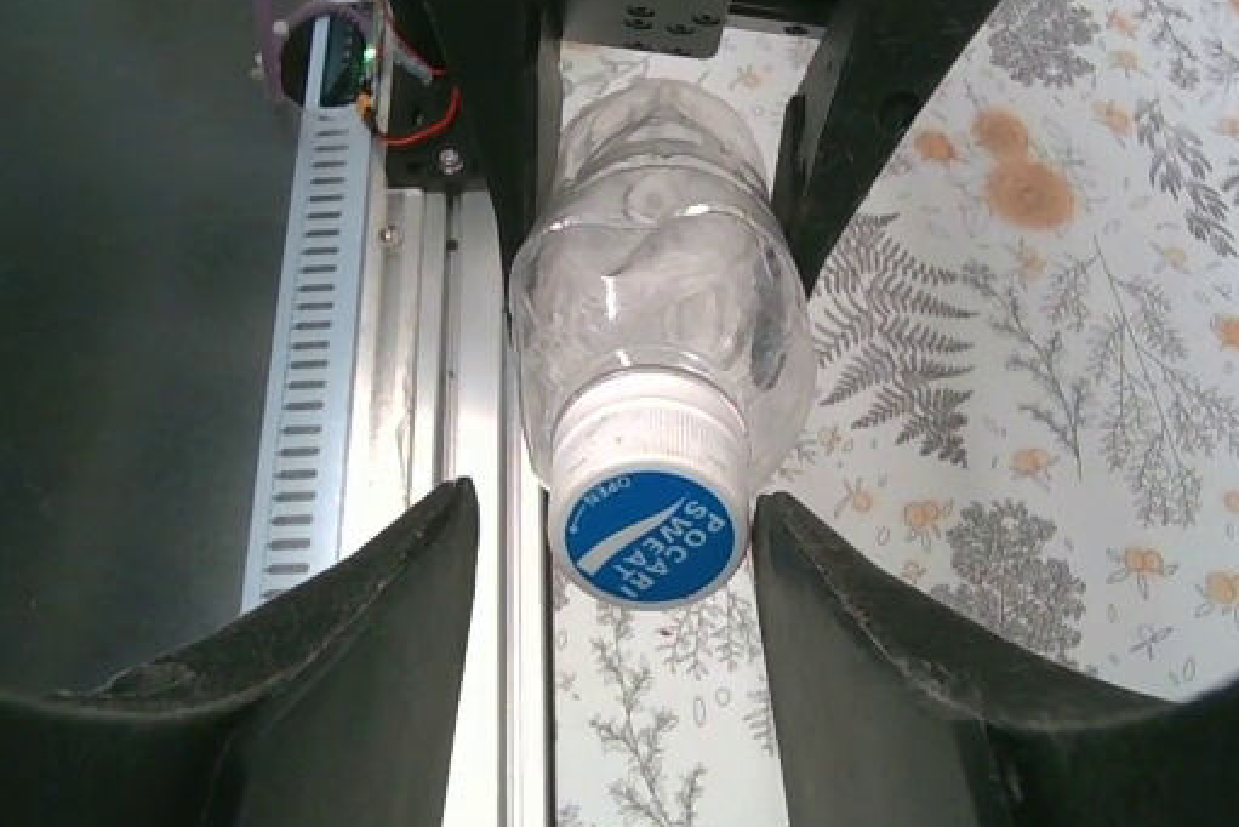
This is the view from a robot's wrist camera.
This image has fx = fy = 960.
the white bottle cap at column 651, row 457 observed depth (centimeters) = 13.4
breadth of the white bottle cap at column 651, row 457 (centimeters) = 2.9
